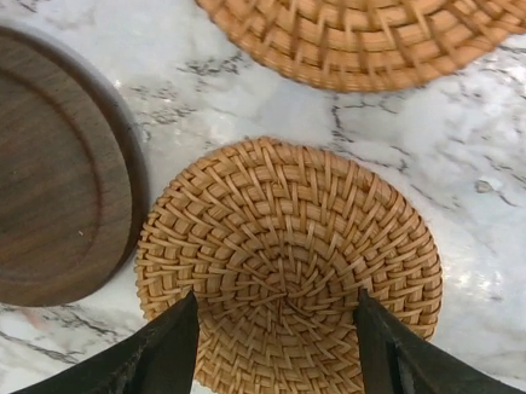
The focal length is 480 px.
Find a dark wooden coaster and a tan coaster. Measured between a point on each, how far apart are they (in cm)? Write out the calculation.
Dark wooden coaster: at (24, 178), depth ≈ 14.5 cm
Tan coaster: at (275, 229), depth ≈ 14.3 cm
Difference in the image plane ≈ 7.9 cm
Depth difference = 14.5 - 14.3 = 0.2 cm
Distance = √(difference in the image plane² + depth difference²) = √(7.9² + 0.2²) = 7.9 cm
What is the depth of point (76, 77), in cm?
13.3
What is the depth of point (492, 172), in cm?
13.6
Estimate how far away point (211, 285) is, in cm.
15.2
